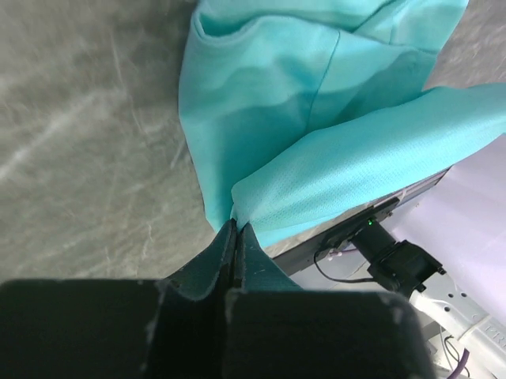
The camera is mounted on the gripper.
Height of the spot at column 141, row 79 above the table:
0.0 centimetres.
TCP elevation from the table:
7.2 centimetres.
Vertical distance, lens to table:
13.6 centimetres.
